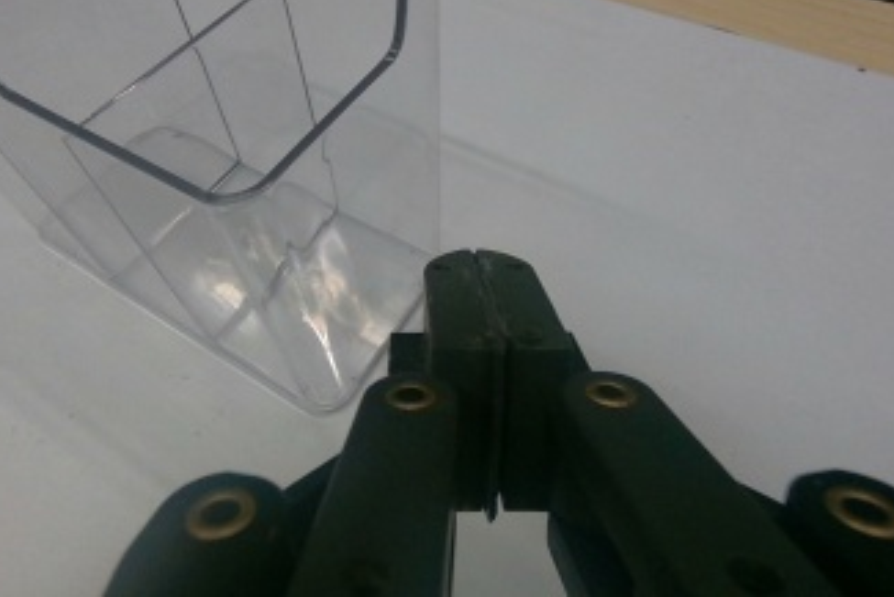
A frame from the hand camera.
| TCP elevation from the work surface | 6 cm |
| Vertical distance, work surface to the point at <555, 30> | 0 cm |
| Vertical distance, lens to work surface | 15 cm |
